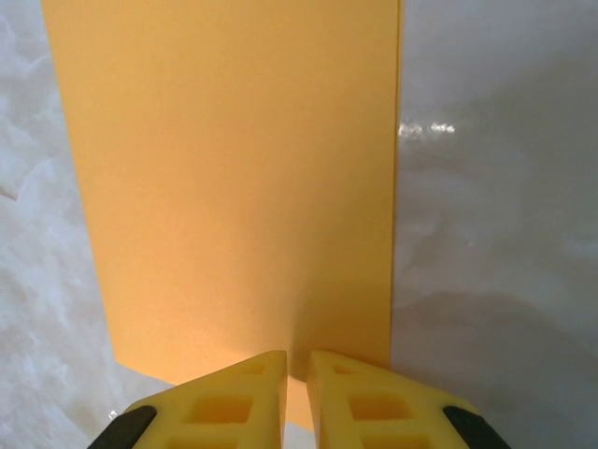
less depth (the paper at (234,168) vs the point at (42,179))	the paper at (234,168)
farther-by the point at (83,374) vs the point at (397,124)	3.3 in
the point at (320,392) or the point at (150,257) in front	the point at (320,392)
